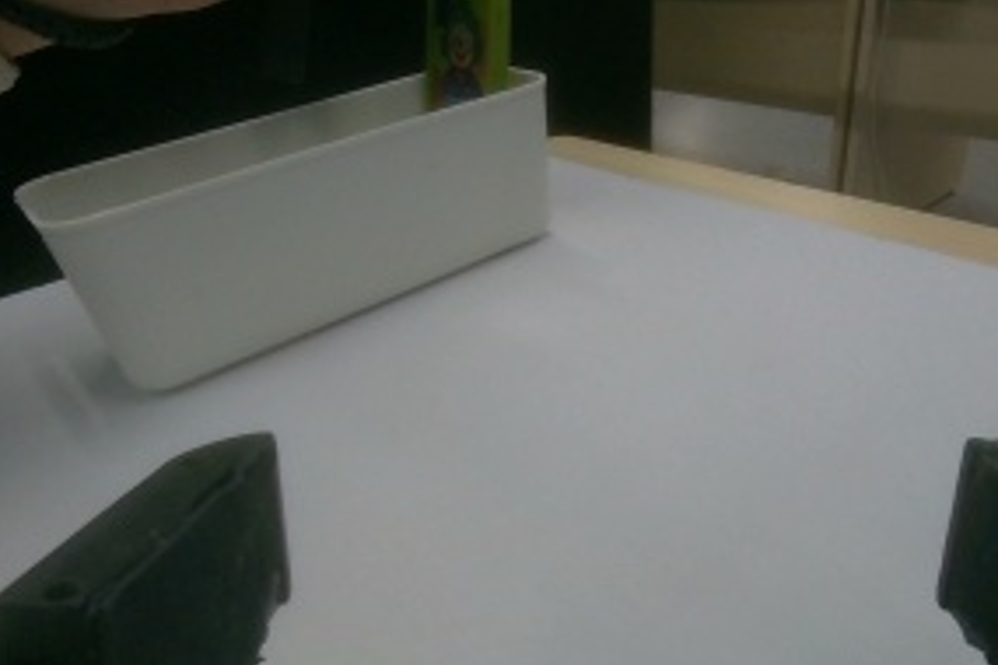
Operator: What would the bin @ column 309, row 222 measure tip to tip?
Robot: 25.6 cm.
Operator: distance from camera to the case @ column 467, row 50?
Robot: 44.6 cm.
